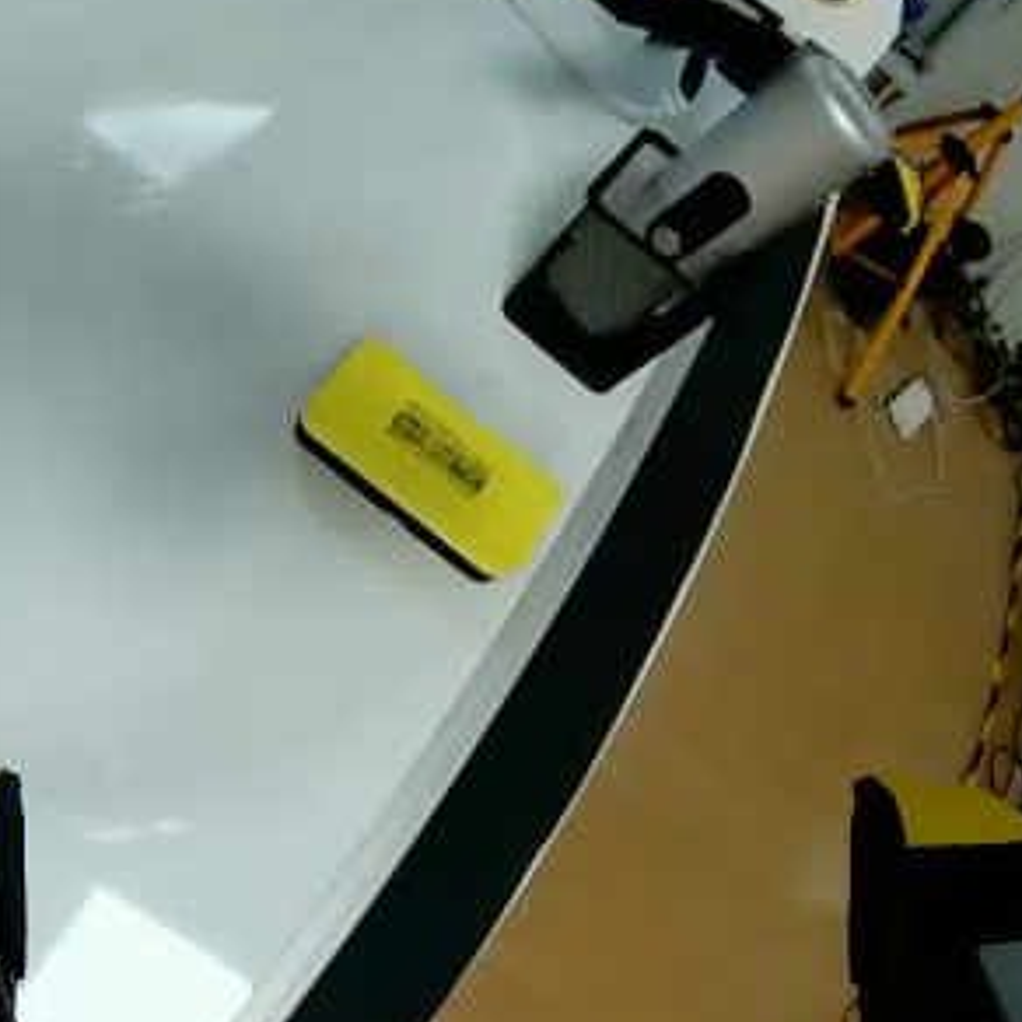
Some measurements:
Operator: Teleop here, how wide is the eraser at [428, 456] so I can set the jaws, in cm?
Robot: 5.2 cm
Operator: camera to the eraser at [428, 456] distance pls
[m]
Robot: 0.301 m
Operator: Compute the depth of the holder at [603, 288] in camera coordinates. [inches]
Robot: 12.8 in
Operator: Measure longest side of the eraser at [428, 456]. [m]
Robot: 0.112 m
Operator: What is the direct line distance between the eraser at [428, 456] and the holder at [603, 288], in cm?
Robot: 11.3 cm
